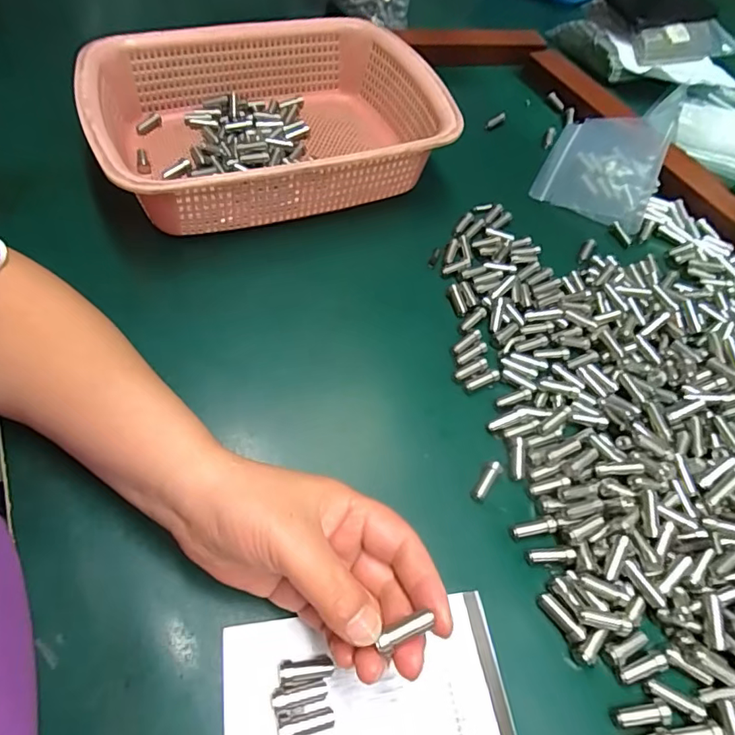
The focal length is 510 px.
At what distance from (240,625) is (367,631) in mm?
88

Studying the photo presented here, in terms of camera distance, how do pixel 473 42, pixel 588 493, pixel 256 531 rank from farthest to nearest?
pixel 473 42
pixel 588 493
pixel 256 531

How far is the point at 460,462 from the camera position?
0.342 meters

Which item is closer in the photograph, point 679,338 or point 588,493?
point 588,493

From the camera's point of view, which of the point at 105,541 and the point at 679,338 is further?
the point at 679,338

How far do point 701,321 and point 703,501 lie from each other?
0.497 ft

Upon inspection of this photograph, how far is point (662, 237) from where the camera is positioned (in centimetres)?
49.1

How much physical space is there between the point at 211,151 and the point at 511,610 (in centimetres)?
46.0

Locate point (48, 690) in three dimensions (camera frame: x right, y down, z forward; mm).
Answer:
(-154, 155, 241)

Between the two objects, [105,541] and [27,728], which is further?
[105,541]

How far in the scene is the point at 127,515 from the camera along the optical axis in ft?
0.955

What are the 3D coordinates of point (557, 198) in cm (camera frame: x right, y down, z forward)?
(18.6, -16.8, 50.8)

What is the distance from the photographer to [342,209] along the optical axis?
46.0 cm

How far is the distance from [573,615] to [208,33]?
57.9cm

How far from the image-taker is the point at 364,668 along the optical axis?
21.3 cm

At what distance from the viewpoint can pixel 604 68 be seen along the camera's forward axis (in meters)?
0.634

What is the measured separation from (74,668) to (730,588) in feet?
1.158

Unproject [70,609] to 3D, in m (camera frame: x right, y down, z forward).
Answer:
(-0.156, 0.126, 0.262)

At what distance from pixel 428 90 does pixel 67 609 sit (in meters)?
0.470

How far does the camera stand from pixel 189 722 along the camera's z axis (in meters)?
0.244

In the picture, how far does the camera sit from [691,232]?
1.631ft

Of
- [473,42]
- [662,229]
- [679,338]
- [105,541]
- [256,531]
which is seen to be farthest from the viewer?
[473,42]

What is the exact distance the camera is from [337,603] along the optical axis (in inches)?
8.46
